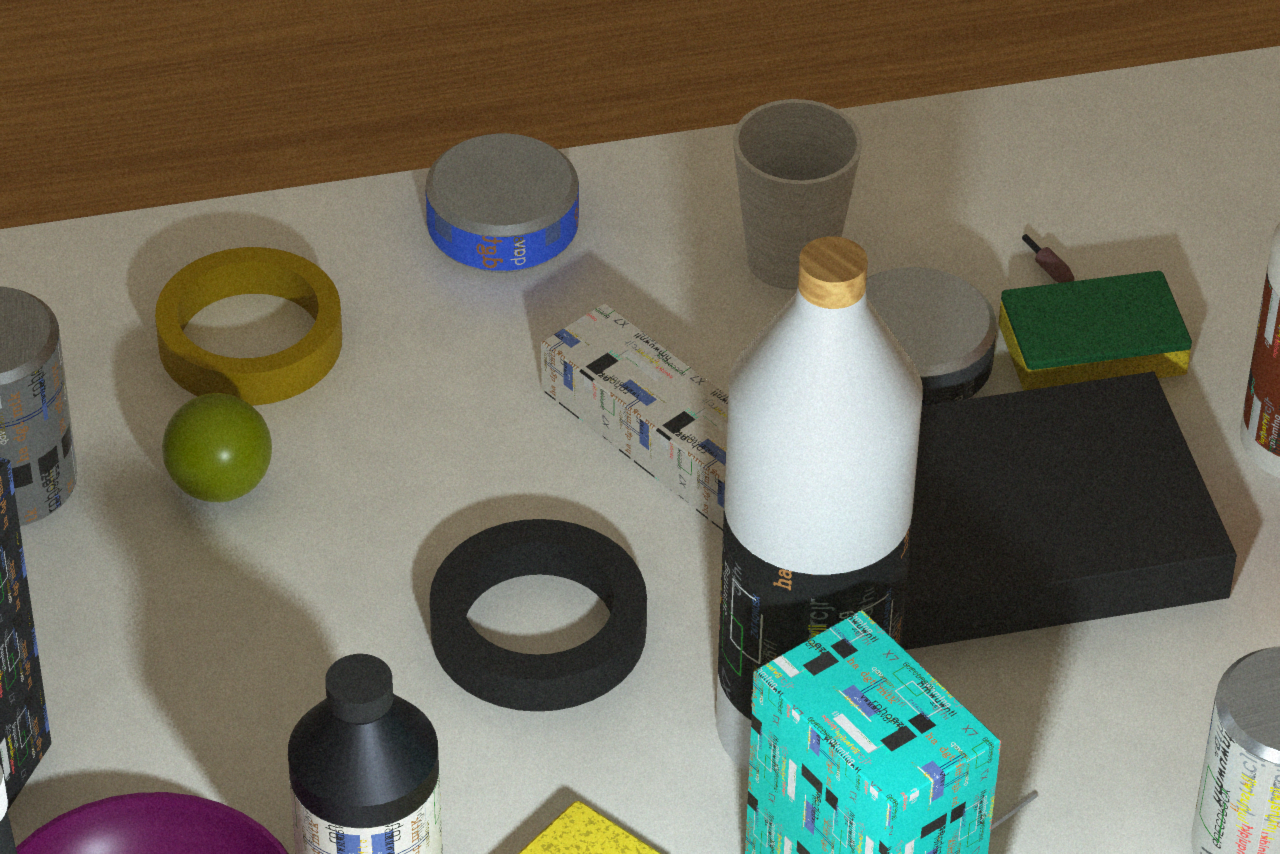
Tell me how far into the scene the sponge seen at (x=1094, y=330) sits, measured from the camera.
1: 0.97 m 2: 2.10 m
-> 2: 2.10 m
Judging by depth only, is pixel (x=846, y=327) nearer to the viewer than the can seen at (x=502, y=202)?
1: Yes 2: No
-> 1: Yes
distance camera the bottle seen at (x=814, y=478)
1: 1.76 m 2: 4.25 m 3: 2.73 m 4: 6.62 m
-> 1: 1.76 m
